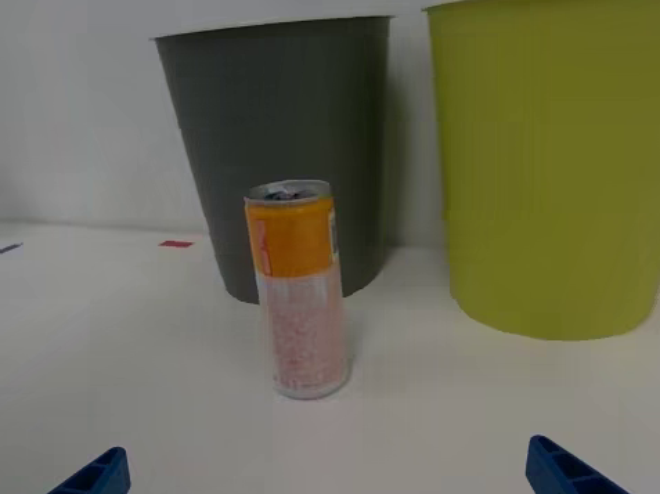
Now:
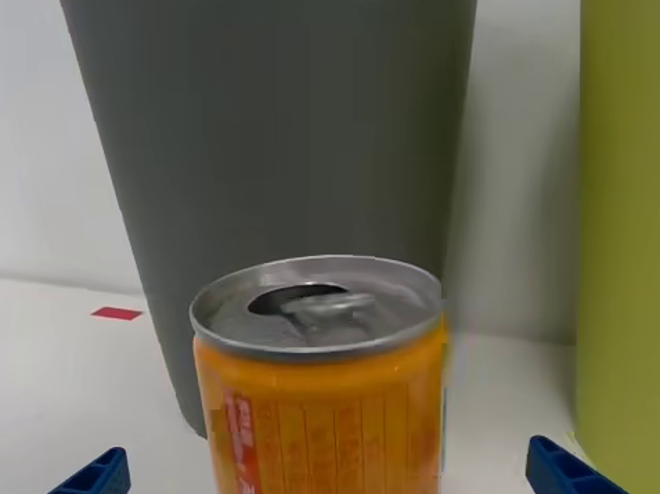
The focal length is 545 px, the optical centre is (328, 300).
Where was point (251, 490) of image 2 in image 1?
[265, 254]
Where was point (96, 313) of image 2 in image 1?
[163, 244]
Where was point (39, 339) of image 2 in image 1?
[127, 260]
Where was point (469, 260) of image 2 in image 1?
[407, 196]
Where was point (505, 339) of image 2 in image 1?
[433, 247]
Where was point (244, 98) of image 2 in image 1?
[258, 110]
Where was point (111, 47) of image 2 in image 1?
[192, 86]
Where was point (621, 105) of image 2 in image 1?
[440, 106]
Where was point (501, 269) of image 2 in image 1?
[427, 201]
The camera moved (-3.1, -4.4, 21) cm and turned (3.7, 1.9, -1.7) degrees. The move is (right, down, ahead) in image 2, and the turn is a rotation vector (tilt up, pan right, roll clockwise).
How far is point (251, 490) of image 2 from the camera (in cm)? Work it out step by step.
In image 1: (265, 254)
Lens distortion: small
Corrected for the turn = (265, 254) rotated by (-3.7, -1.9, 1.7) degrees = (248, 287)
Disparity in y = 287 - 490 = -203 px
Pixels from centre = 287 - 300 = -13 px
Depth = (focal length * move down - pixels from centre * move ahead) / disparity = (545 * (-4.4) - (-13) * 21) / (-203) = (-2398 - (-273)) / (-203) = -2125 / (-203) = 10.5 cm
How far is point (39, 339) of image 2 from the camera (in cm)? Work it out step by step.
In image 1: (127, 260)
Lens distortion: small
Corrected for the turn = (127, 260) rotated by (-3.7, -1.9, 1.7) degrees = (108, 289)
Disparity in x = 108 - 39 = 69 px
Pixels from centre = 108 - 328 = -220 px
Depth = (focal length * move right - pixels from centre * move ahead) / disparity = (545 * (-3.1) - (-220) * 21) / 69 = (-1689.5 - (-4620)) / 69 = 2930.5 / 69 = 42.5 cm
